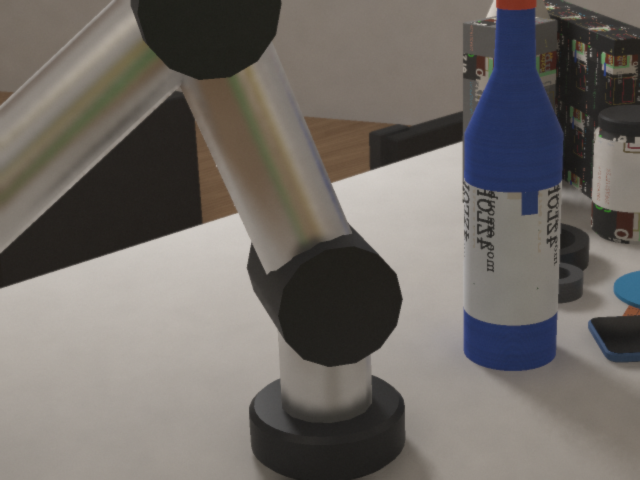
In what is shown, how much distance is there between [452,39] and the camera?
402.2 cm

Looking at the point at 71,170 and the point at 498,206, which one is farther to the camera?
the point at 498,206

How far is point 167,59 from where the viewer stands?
2.277ft

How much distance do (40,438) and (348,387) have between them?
0.791 feet

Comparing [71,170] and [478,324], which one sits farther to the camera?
[478,324]

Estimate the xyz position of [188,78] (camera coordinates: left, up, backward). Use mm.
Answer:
(80, 98, -728)

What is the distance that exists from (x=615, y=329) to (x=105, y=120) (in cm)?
49.7

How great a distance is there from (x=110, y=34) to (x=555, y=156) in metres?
0.370

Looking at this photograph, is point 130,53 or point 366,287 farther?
point 366,287

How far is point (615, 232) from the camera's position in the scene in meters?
1.215

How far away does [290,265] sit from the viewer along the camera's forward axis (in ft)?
2.531

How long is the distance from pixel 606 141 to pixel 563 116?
8.59 inches

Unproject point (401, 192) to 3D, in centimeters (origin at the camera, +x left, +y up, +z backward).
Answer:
(-9.5, 5.6, -140.6)

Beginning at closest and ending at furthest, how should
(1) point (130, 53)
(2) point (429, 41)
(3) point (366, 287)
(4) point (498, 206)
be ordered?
(1) point (130, 53)
(3) point (366, 287)
(4) point (498, 206)
(2) point (429, 41)

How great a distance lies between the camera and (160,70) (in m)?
0.713

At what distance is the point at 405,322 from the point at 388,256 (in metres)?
0.164

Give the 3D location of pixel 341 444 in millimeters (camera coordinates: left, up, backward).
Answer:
(-14, -136, -800)

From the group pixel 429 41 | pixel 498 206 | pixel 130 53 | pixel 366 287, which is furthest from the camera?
pixel 429 41

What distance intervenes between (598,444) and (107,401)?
1.227 ft

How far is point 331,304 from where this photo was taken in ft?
2.542

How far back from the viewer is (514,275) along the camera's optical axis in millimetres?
932

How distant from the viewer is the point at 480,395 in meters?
0.923

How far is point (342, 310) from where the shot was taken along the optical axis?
779 mm
